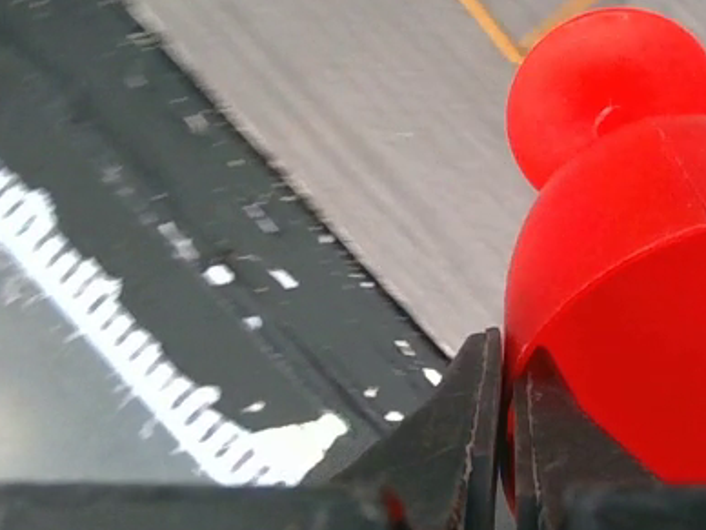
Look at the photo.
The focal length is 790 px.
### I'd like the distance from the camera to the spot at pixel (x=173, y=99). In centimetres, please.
Relative to the camera, the spot at pixel (x=173, y=99) sits at a depth of 43.0 cm.

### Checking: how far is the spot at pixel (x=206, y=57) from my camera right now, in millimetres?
Seen from the camera, the spot at pixel (x=206, y=57) lies at a depth of 426 mm.

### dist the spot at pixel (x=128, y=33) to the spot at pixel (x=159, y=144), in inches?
The spot at pixel (x=128, y=33) and the spot at pixel (x=159, y=144) are 2.4 in apart.

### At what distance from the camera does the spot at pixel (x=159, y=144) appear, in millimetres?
The spot at pixel (x=159, y=144) lies at roughly 432 mm from the camera.

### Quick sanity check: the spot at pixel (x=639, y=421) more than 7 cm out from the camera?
yes

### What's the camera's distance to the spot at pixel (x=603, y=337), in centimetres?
From the viewpoint of this photo, the spot at pixel (x=603, y=337) is 15.7 cm away.

